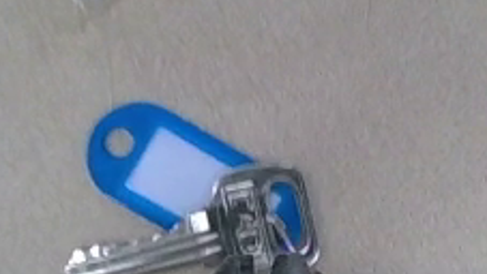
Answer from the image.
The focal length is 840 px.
the blue tag near (151, 159) width estimate (millimetres): 28
camera-to-silver key near (237, 223) distance (millimetres): 175
